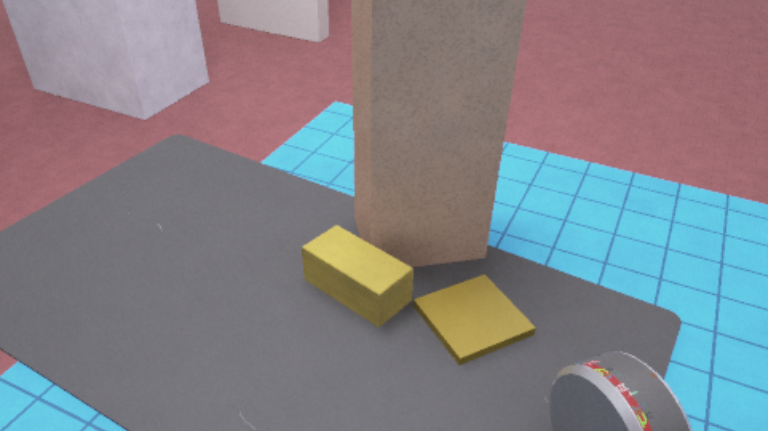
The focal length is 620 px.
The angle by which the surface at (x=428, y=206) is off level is 90°.
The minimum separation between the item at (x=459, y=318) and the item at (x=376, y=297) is 0.5 cm.
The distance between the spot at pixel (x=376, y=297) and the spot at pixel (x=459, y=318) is 6.5 cm.
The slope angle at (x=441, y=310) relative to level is 0°.
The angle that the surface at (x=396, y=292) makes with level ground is 89°.
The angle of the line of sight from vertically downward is 54°.
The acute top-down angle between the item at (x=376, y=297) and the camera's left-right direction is 41°.
